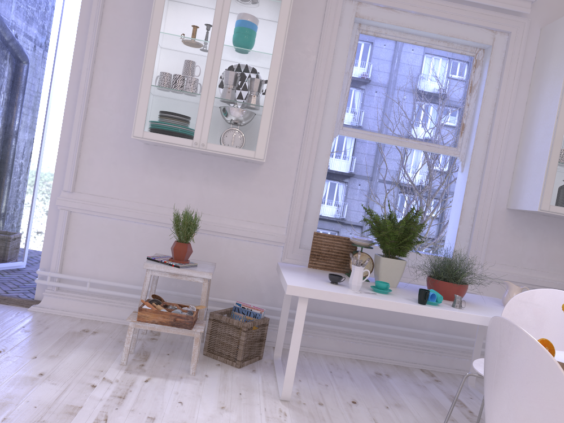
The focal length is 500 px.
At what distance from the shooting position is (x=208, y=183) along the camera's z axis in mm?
3460

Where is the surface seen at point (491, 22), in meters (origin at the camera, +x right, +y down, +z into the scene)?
(1.49, -1.34, 3.55)

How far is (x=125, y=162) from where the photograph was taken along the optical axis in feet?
11.2

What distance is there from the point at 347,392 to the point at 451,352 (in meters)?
1.15

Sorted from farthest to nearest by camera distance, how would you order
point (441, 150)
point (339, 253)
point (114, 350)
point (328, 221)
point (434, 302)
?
point (328, 221), point (441, 150), point (339, 253), point (114, 350), point (434, 302)

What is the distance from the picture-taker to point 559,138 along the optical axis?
322 centimetres

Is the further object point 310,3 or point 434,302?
point 310,3

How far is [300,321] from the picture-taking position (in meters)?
2.57

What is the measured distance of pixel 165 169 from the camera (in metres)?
3.43

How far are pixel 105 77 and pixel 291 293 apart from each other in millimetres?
1995

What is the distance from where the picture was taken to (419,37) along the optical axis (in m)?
3.65

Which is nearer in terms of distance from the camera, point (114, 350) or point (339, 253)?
point (114, 350)

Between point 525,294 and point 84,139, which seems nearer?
point 525,294

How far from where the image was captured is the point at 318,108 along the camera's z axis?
3.49 metres

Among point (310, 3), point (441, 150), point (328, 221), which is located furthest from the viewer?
point (328, 221)

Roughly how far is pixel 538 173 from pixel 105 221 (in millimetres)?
2924

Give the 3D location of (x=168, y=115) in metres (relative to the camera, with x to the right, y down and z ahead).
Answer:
(-0.69, -0.58, 3.03)

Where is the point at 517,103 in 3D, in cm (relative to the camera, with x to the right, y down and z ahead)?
(169, -78, 360)

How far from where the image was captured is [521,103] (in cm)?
360

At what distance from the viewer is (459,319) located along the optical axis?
2591mm

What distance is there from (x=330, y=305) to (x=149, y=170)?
1.58 meters

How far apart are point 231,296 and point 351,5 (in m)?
2.20

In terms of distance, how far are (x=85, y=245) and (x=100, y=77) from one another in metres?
1.14
